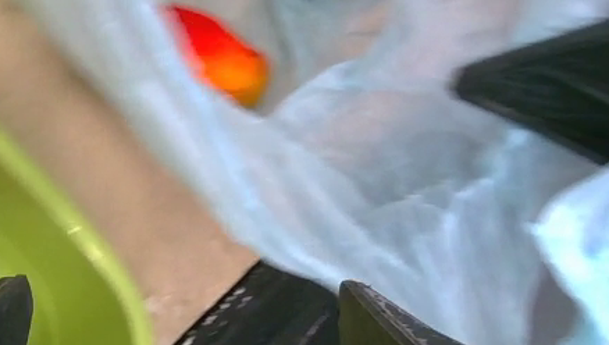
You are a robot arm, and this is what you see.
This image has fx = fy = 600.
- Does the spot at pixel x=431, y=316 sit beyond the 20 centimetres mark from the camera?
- Yes
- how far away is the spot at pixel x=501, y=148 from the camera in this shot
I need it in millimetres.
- 268 millimetres
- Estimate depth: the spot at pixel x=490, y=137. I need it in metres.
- 0.272 metres
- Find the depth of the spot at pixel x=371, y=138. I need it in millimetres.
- 302 millimetres
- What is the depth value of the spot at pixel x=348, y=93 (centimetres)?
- 30.1 centimetres
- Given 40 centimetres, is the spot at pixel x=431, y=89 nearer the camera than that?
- Yes
